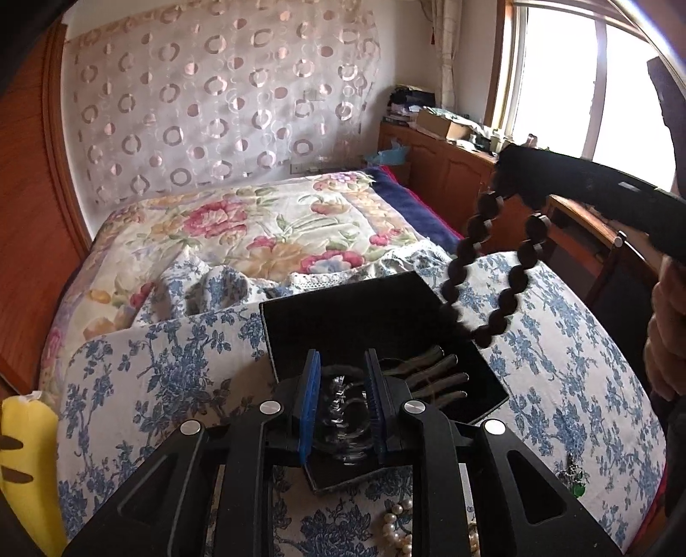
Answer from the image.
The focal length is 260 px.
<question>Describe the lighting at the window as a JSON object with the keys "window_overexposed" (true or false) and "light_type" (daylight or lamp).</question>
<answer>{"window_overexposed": true, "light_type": "daylight"}</answer>
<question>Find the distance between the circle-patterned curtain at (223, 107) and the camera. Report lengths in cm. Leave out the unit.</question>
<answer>132.0</answer>
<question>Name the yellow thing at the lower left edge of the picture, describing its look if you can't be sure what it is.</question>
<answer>a yellow object with brown stripes</answer>
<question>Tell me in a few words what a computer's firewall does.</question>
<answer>Filters network traffic</answer>
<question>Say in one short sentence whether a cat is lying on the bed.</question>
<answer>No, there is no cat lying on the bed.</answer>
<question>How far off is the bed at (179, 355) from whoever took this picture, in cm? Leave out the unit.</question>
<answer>19.9</answer>
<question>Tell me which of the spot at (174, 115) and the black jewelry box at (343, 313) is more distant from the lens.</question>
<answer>spot at (174, 115)</answer>
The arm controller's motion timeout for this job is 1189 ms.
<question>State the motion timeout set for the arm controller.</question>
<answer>1189 ms</answer>
